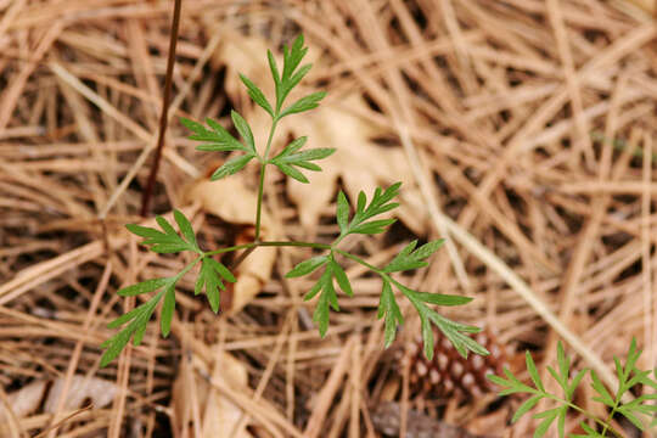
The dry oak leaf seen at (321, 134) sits 0.405 m from the camera.
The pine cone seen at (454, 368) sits 0.338 m from the camera.
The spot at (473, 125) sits 0.424 m from the camera.
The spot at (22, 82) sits 0.374 m from the camera.
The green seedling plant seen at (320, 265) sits 0.273 m from the camera.
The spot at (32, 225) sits 0.349 m from the camera.
